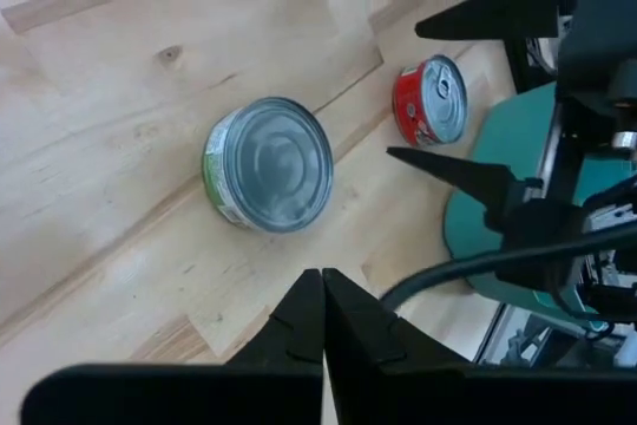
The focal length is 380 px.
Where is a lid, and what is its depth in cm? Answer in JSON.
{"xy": [445, 96], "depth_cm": 37.1}
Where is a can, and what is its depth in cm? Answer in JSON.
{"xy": [267, 154], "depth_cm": 23.0}
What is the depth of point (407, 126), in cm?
36.2
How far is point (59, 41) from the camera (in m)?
0.190
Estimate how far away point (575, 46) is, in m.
0.158
